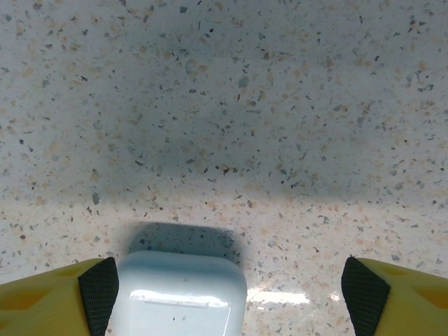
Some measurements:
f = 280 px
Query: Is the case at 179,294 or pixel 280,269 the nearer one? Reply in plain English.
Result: The nearer one is the case at 179,294.
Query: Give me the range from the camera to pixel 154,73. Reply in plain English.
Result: 118 mm, roughly.
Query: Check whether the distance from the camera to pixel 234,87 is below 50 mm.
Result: no
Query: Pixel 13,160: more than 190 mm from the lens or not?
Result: no
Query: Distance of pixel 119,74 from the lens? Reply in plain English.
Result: Pixel 119,74 sits about 118 mm away.
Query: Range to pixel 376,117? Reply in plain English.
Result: About 121 mm from the camera.
